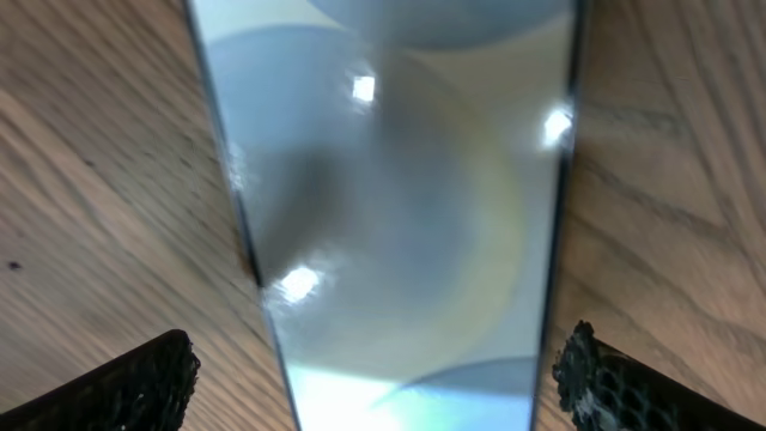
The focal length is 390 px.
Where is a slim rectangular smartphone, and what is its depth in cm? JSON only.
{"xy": [391, 102], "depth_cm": 8.3}
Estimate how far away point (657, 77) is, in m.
0.081
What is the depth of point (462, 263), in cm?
10.3
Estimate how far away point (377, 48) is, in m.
0.078
